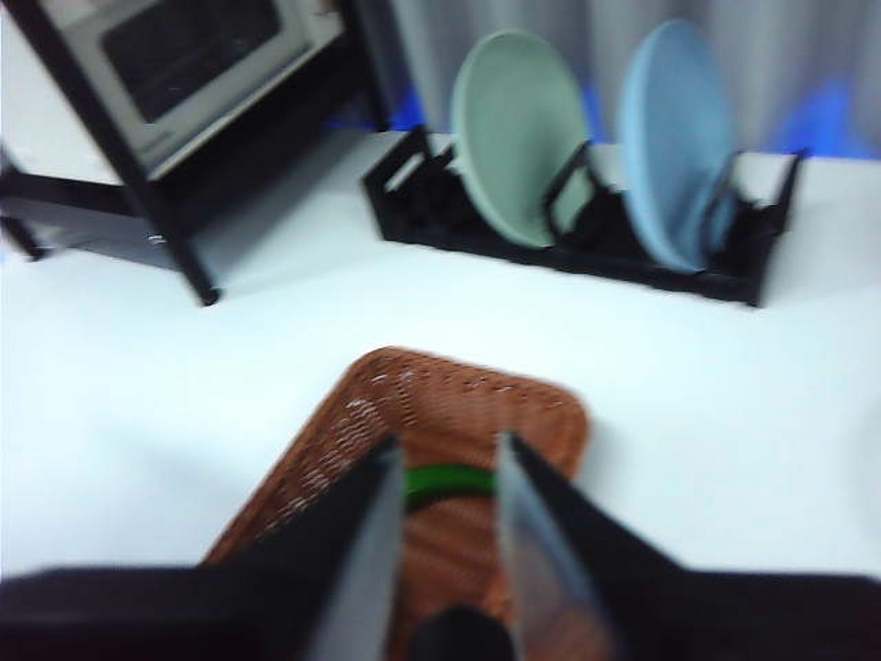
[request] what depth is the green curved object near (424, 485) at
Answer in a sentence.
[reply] Looking through the camera, the green curved object near (424, 485) is about 0.424 m away.
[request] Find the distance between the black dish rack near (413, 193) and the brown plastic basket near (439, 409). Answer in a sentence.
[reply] A straight line from the black dish rack near (413, 193) to the brown plastic basket near (439, 409) would be 0.318 m long.
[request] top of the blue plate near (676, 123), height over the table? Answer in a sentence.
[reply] The top of the blue plate near (676, 123) is 0.196 m above the table.
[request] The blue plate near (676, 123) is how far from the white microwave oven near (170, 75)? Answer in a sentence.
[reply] distance from the white microwave oven near (170, 75) to the blue plate near (676, 123) is roughly 0.487 m
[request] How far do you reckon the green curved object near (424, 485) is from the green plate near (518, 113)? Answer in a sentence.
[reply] A straight line from the green curved object near (424, 485) to the green plate near (518, 113) would be 0.378 m long.
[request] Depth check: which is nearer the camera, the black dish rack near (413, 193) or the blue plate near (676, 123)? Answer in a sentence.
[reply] Between the black dish rack near (413, 193) and the blue plate near (676, 123), the one closer to the camera is the blue plate.
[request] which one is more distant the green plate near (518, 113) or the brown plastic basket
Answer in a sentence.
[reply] Of the green plate near (518, 113) and the brown plastic basket, the one farther from the camera is the green plate.
